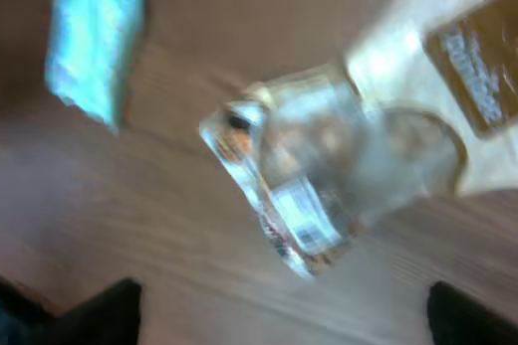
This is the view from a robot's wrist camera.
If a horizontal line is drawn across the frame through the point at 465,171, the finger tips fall below it.
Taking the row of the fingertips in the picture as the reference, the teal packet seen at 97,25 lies above it.
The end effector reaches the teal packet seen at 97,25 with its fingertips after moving 16.8 cm left, 7.6 cm up and 22.8 cm forward.
